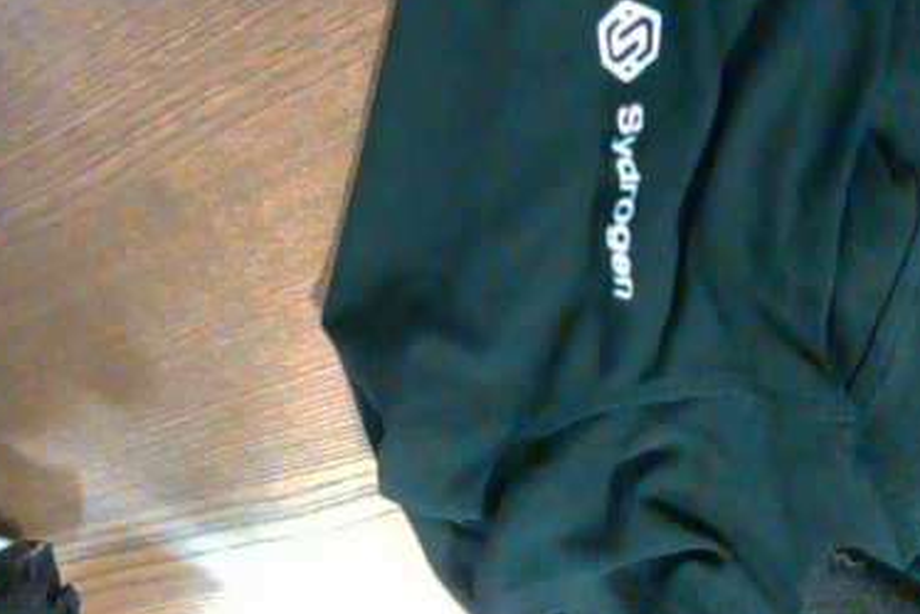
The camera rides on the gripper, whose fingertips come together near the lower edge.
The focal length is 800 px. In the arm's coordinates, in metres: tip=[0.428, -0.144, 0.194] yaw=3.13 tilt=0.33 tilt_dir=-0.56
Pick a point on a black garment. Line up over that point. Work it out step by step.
Black garment: pixel (718, 230)
Going straight down, the gripper lands at: (594, 257)
Offset right in the picture ≈ 0.038 m
Offset up in the picture ≈ 0.015 m
Picture right, in the arm's axes = (cos(yaw), sin(yaw)) = (cos(3.13), sin(3.13)) = (-1.000, 0.012)
Picture up, in the arm's axes = (-sin(yaw), cos(yaw)) = (-0.012, -1.000)
Move = offset right × picture right + offset up × picture up = 0.038 × (-1.000, 0.012) + 0.015 × (-0.012, -1.000) = (-0.038, -0.015) m
New position = tip + move = (0.428, -0.144) + (-0.038, -0.015) = (0.390, -0.159) m
Length of the move = √((-0.038)² + (-0.015)²) = 0.041 m
Lined up already (within 0.02 m)? 0.041 ≥ 0.02, so no
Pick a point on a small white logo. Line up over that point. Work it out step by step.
Small white logo: pixel (630, 25)
Going straight down, the gripper lands at: (594, 257)
Offset right in the picture ≈ 0.007 m
Offset up in the picture ≈ 0.075 m
Picture right, in the arm's axes = (cos(yaw), sin(yaw)) = (cos(3.13), sin(3.13)) = (-1.000, 0.012)
Picture up, in the arm's axes = (-sin(yaw), cos(yaw)) = (-0.012, -1.000)
Move = offset right × picture right + offset up × picture up = 0.007 × (-1.000, 0.012) + 0.075 × (-0.012, -1.000) = (-0.008, -0.075) m
New position = tip + move = (0.428, -0.144) + (-0.008, -0.075) = (0.420, -0.219) m
Length of the move = √((-0.008)² + (-0.075)²) = 0.075 m
Lined up already (within 0.02 m)? 0.075 ≥ 0.02, so no
